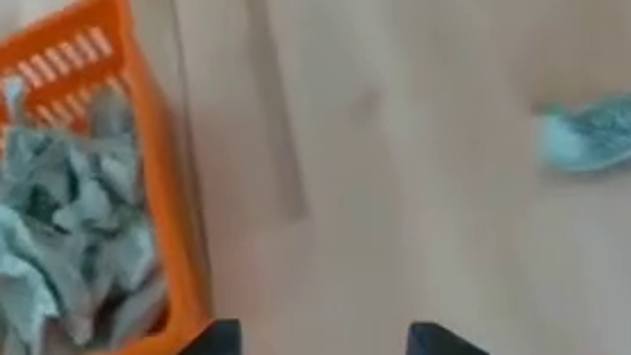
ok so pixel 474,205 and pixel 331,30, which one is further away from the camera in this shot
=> pixel 331,30
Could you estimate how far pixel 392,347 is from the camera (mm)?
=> about 254 mm
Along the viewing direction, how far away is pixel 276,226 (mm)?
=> about 288 mm
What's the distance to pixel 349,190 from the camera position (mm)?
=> about 286 mm
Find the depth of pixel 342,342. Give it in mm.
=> about 260 mm
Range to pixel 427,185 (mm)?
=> about 278 mm
